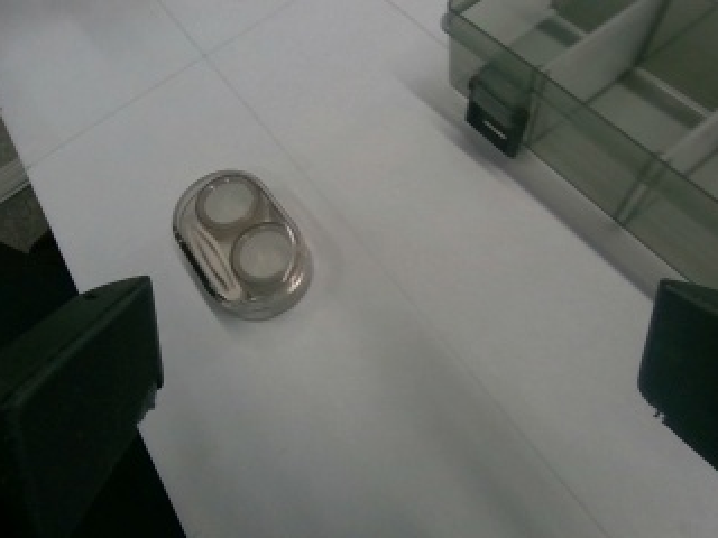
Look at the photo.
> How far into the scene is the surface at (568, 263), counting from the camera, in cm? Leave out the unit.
17.9
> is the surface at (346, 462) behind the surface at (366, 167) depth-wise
Nope
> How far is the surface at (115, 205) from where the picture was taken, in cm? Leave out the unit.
22.3
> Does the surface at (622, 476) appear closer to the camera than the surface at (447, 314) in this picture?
Yep
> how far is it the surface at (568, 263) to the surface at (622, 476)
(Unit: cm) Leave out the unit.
7.2
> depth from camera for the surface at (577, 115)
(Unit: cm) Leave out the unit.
15.9
